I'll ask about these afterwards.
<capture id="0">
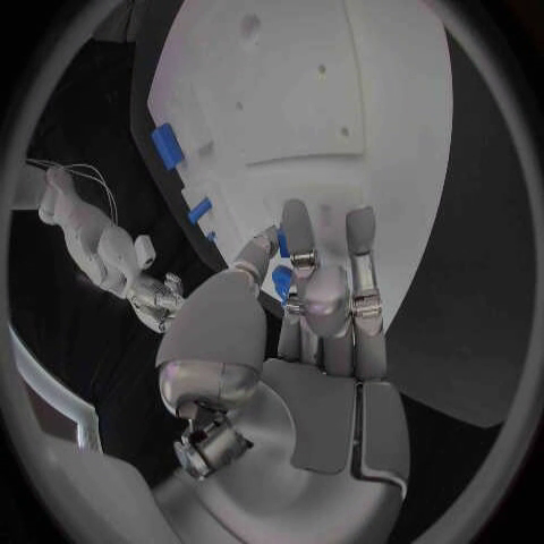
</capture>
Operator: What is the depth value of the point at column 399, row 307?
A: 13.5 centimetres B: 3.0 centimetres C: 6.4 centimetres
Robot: A
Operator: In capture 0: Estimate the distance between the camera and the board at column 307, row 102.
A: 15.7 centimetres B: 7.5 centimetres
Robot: B
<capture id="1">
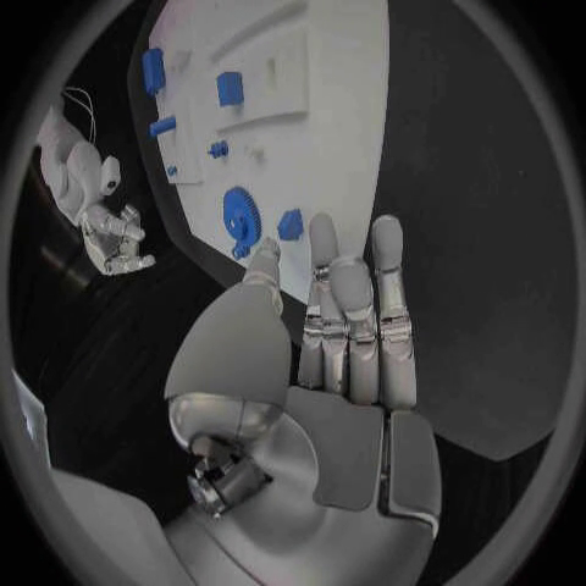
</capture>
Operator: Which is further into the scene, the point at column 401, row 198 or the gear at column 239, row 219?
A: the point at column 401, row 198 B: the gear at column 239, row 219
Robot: B
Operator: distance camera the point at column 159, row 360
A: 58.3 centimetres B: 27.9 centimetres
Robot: A
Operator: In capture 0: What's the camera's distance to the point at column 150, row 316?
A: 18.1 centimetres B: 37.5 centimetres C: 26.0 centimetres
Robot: C
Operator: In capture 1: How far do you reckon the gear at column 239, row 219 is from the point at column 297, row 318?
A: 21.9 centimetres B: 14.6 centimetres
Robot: B
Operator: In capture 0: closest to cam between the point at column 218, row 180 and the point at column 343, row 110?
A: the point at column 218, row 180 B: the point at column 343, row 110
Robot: B
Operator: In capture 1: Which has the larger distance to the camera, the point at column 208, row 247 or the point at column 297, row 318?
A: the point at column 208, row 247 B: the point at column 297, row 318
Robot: A
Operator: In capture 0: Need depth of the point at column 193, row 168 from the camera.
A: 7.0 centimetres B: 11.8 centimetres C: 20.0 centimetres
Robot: C
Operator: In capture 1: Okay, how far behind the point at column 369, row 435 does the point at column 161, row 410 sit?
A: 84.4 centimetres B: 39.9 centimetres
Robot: B
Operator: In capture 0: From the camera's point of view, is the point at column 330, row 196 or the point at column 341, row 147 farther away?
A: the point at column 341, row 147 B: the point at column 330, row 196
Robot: B
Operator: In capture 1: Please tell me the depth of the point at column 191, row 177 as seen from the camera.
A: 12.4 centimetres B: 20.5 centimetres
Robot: B
